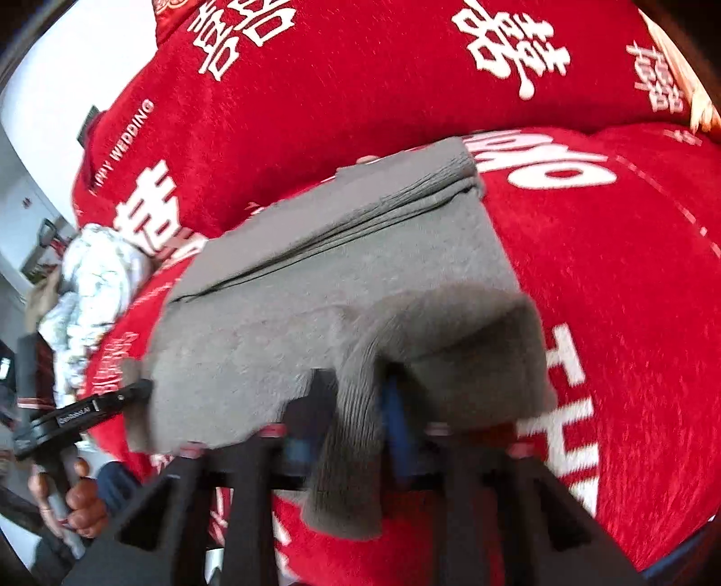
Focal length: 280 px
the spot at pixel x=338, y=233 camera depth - 0.23 meters
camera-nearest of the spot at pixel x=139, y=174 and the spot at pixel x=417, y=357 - The spot at pixel x=417, y=357
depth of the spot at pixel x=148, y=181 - 0.51 meters
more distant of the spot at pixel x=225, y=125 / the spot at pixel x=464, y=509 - The spot at pixel x=225, y=125
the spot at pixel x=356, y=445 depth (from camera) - 0.09 meters
